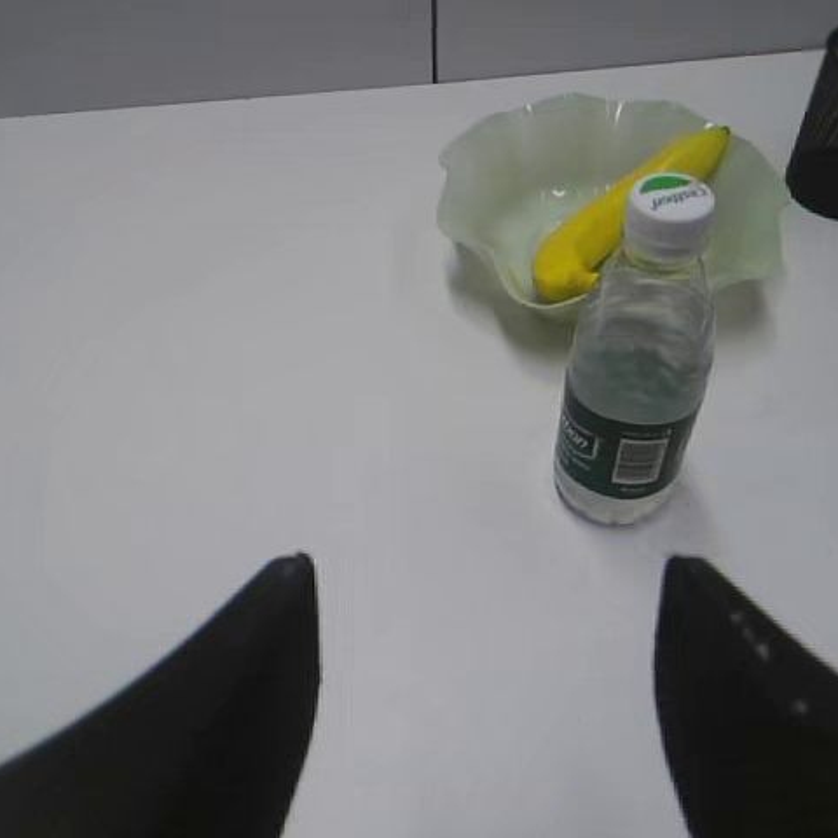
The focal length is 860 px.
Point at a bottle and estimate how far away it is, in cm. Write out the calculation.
Location: (638, 367)
Edges: (577, 333), (710, 365)
Span in pixels = √((710 − 577)² + (365 − 333)²) = 137 px
Physical span ≈ 5.4 cm
Distance from the camera = focal length × physical span ÷ span in pixels = 860 × 5.4 ÷ 137 = 33.9 cm
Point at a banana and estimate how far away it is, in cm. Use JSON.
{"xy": [568, 257], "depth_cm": 47.9}
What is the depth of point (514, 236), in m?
0.56
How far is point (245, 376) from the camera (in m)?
0.47
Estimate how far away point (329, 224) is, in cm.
56.6
